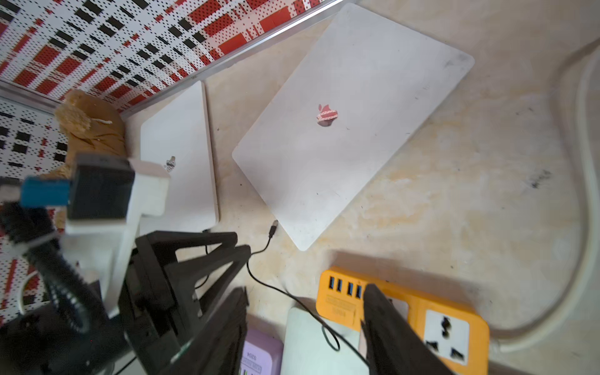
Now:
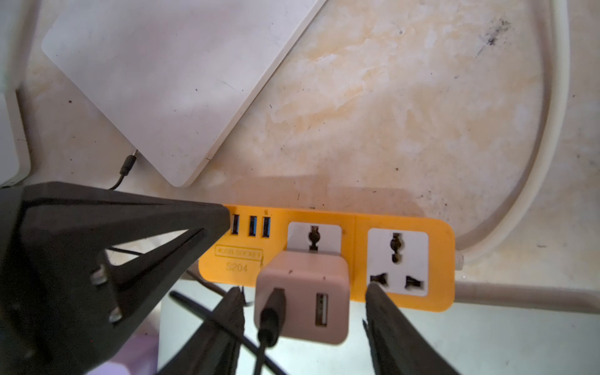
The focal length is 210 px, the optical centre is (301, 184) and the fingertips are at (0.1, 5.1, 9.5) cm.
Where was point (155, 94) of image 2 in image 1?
[293, 192]
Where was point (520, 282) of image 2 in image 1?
out of view
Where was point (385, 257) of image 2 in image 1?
[437, 331]
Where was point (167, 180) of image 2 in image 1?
[296, 245]
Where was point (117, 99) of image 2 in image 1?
[271, 191]
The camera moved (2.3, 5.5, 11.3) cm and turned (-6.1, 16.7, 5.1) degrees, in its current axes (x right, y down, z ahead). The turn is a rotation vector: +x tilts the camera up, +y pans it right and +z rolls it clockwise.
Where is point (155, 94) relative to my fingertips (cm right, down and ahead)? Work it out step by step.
In image 1: (293, 192)
Lens distortion: small, but non-square pixels can throw off triangulation
Depth ≈ 18.1 cm
Right of the camera ≈ -12.6 cm
Down from the camera ≈ -7.3 cm
From the fingertips = (right, down, depth) − fingertips = (-12.6, -7.3, 18.1) − (0.1, 5.1, 9.5) = (-12.7, -12.4, 8.6) cm
Would closing now pinch that exact spot? no
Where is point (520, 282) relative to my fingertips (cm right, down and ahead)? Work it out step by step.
In image 1: out of view, so can't triangulate
Depth ≈ 13.8 cm
Right of the camera ≈ 14.4 cm
Down from the camera ≈ 6.1 cm
From the fingertips = (right, down, depth) − fingertips = (14.4, 6.1, 13.8) − (0.1, 5.1, 9.5) = (14.3, 1.0, 4.3) cm
Would closing now pinch that exact spot? no
